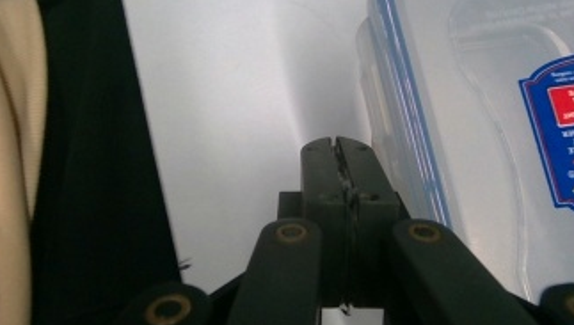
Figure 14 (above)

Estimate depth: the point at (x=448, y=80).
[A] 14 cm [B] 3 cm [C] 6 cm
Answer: A
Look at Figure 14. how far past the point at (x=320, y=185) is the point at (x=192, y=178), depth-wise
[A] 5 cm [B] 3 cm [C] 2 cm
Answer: A
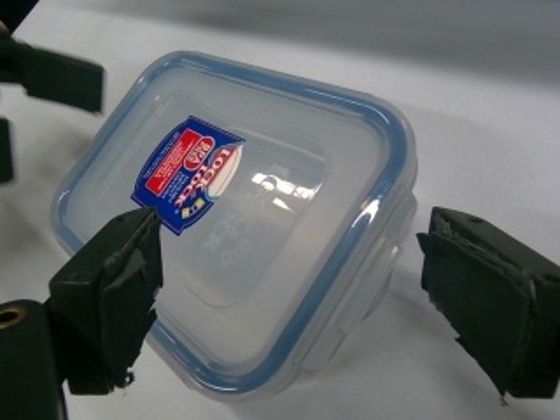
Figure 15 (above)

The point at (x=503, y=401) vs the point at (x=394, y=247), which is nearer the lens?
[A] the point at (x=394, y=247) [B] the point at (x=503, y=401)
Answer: B
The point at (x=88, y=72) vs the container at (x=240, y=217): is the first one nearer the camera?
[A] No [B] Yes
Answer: A
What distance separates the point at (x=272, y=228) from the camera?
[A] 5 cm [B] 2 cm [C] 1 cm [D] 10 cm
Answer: D
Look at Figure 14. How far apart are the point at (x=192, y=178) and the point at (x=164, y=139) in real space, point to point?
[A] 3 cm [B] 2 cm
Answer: B
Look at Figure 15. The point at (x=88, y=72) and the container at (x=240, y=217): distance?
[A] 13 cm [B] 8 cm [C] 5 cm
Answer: A
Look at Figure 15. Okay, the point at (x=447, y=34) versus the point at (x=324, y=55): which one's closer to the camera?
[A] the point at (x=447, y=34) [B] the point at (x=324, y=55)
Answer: A
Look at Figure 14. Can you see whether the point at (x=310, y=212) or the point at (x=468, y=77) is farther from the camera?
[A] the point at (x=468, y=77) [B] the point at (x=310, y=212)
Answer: A
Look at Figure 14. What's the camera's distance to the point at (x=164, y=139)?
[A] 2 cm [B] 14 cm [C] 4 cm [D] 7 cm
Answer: B
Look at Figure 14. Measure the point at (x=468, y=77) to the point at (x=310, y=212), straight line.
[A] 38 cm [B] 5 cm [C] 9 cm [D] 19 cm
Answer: C
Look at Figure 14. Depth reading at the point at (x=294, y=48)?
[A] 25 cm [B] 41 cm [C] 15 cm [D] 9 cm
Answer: C
